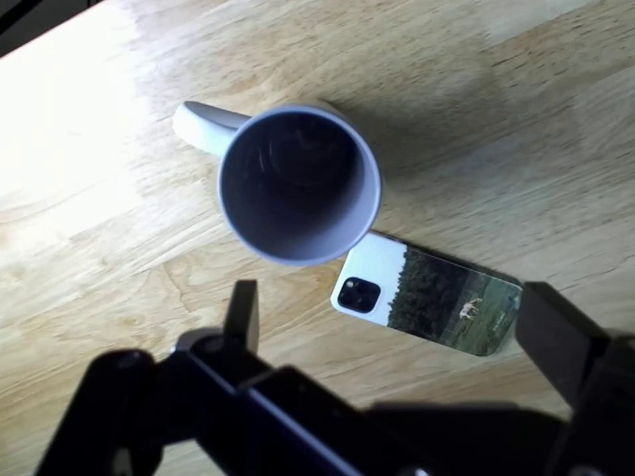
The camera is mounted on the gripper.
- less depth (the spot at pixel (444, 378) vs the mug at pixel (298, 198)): The mug at pixel (298, 198)
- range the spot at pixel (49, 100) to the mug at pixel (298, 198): 20 cm
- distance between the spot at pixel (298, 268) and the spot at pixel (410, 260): 9 cm
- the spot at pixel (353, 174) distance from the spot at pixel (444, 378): 22 cm
